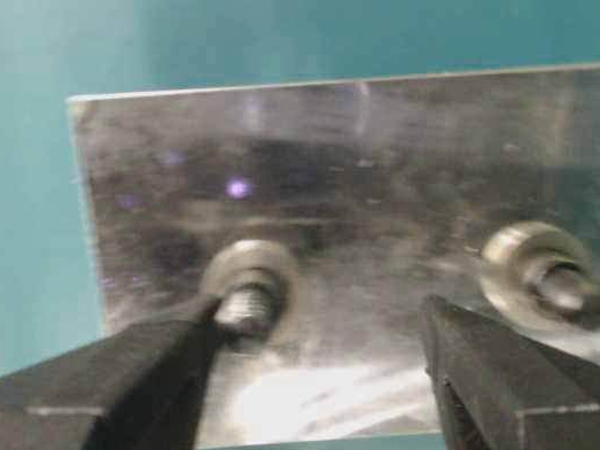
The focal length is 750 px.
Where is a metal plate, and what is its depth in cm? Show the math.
Pixel: (384, 180)
Edges: (355, 80), (377, 433)
Apparent size = sqrt((377 - 355)**2 + (433 - 80)**2) = 354 px
Actual size ~ 9.7 cm
Distance from the camera = focal length * actual size / apparent size = 750 * 9.7 / 354 = 20.6 cm
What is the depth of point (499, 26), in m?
0.210
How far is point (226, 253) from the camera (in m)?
0.198
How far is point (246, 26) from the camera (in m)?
0.207
